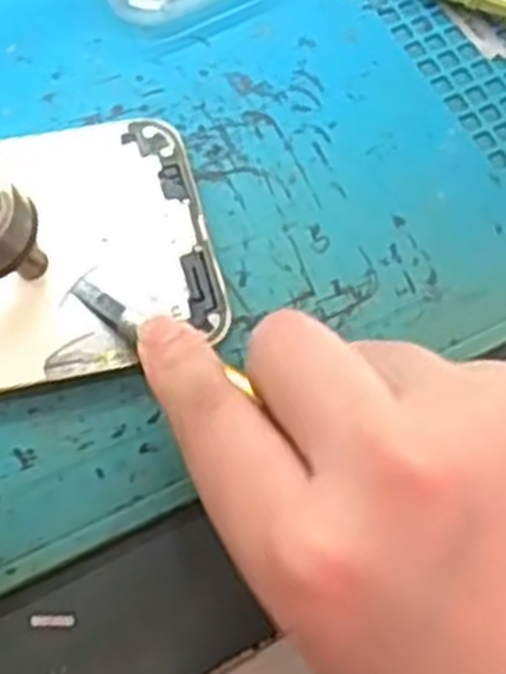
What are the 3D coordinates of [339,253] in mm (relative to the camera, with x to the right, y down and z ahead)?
(26, -25, 302)

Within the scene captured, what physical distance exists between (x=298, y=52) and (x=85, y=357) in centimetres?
12.9

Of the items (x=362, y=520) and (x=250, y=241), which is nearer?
(x=362, y=520)

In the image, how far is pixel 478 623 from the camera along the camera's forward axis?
18.8 cm

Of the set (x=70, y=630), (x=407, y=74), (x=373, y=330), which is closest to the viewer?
(x=70, y=630)

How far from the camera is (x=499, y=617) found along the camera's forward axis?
188mm

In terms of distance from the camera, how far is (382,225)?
30.8cm

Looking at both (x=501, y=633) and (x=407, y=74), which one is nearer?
(x=501, y=633)

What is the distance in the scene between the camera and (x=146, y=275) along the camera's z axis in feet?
0.927

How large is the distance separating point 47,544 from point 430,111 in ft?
0.585

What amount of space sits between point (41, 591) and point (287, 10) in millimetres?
201

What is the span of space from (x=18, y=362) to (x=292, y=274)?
83 millimetres

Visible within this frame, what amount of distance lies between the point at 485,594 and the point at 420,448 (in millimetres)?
27

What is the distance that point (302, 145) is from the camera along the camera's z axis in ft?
1.034

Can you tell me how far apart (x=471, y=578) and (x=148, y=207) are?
0.148m

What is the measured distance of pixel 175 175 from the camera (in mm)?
297

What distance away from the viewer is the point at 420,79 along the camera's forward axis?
0.331 metres

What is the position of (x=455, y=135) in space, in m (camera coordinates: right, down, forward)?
(0.064, -0.064, 0.323)

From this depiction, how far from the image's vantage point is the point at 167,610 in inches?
10.12

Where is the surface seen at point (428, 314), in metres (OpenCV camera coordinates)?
(0.050, -0.007, 0.297)

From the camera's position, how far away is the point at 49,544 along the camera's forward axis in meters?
0.261

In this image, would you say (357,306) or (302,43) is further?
(302,43)

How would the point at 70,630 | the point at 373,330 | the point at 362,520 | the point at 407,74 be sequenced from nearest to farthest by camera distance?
the point at 362,520 < the point at 70,630 < the point at 373,330 < the point at 407,74
